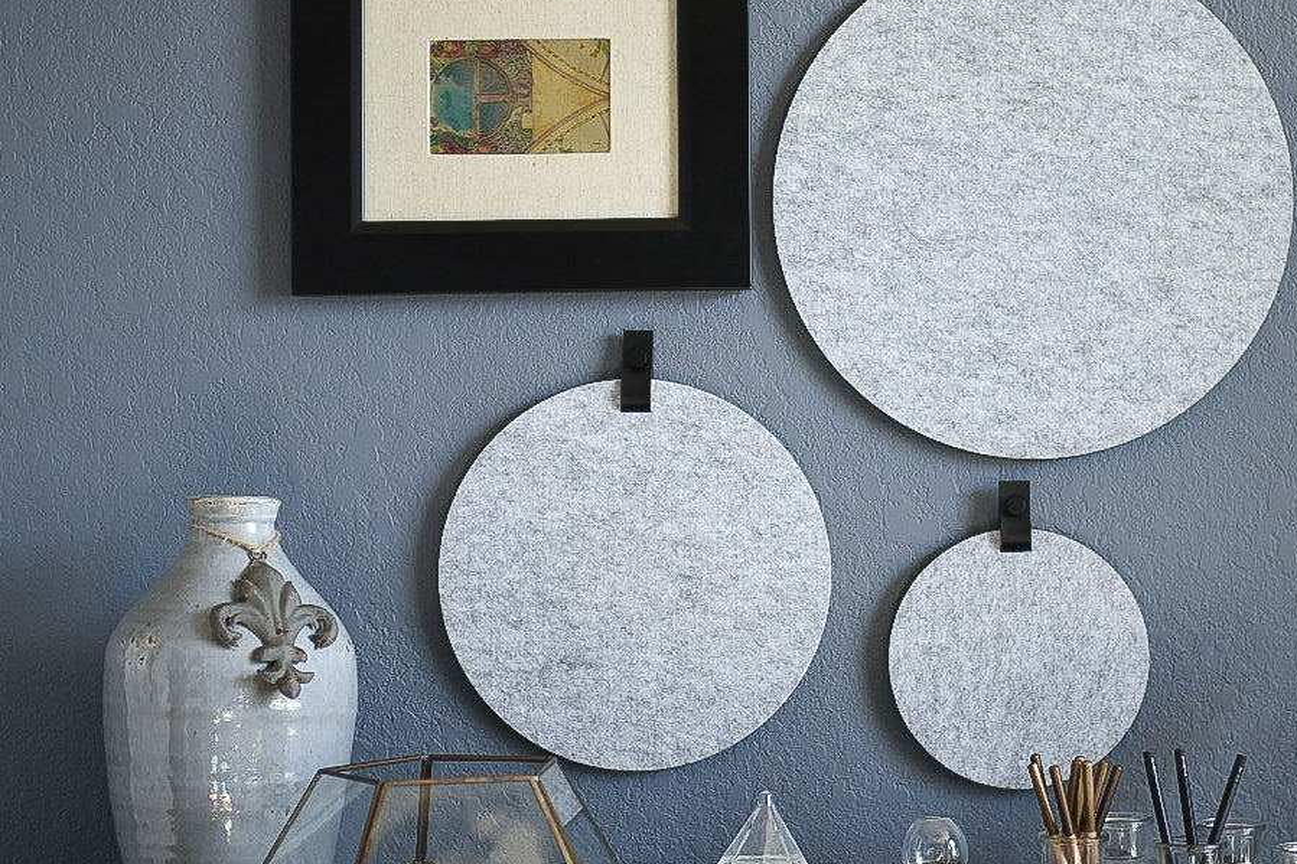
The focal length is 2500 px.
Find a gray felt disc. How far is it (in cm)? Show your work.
Pixel: (1032, 201)
Endpoints: (775, 182), (1289, 219)
Size in the image = sqrt((1289 - 775)^2 + (219 - 182)^2) = 515 px
True size: about 41.5 cm
Distance = focal length * true size / size in the image = 2500 * 41.5 / 515 = 201.5 cm
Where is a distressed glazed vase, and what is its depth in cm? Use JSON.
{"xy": [220, 716], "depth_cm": 182.2}
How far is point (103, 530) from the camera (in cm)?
201.4
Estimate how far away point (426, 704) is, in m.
2.01
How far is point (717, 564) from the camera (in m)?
2.01
